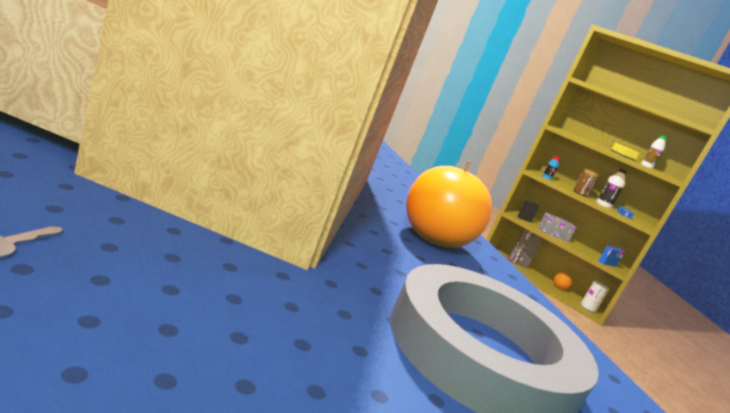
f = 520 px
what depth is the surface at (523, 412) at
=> The depth is 24.5 centimetres.
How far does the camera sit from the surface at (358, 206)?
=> It's about 46.0 centimetres away.
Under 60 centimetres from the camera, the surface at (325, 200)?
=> Yes
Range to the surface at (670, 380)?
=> Roughly 186.7 centimetres from the viewpoint.
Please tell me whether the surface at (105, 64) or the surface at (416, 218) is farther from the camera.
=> I think the surface at (416, 218).
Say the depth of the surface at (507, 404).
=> The depth is 24.3 centimetres.
